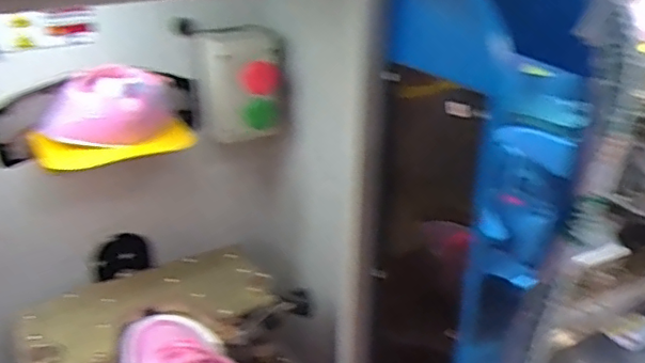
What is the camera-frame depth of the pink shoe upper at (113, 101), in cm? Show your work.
Opposite edges: (42, 116), (175, 115)
Actual span parallel to the image plane: about 14.7 cm
Apparent span = sqrt((175 - 42)^2 + (116 - 115)^2) = 133 px
Focal length: about 630 px
Depth = focal length * actual span / apparent span = 630 * 14.7 / 133 = 69.6 cm
